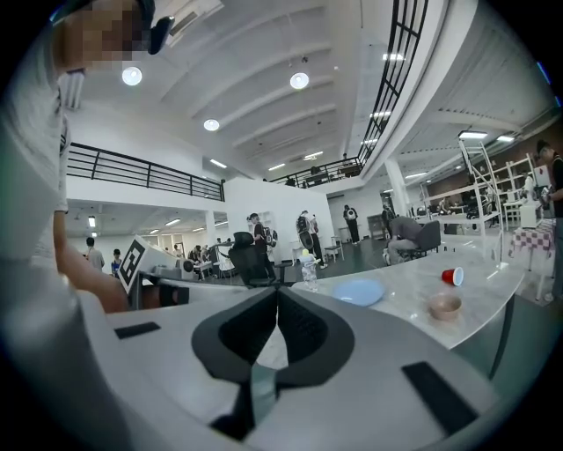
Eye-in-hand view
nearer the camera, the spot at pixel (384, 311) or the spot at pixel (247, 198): The spot at pixel (384, 311)
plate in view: YES
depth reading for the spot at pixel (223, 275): 373cm
